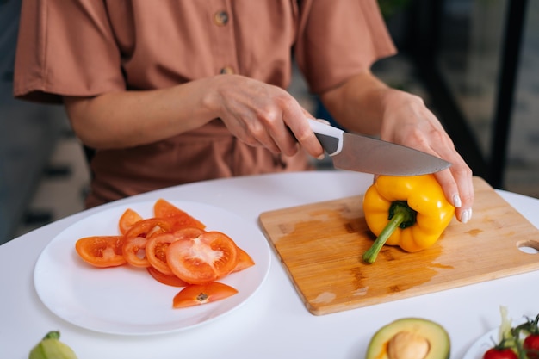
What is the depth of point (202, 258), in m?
0.927
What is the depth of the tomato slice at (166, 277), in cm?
93.8
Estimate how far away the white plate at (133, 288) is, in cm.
91.8
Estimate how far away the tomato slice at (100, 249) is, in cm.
97.4
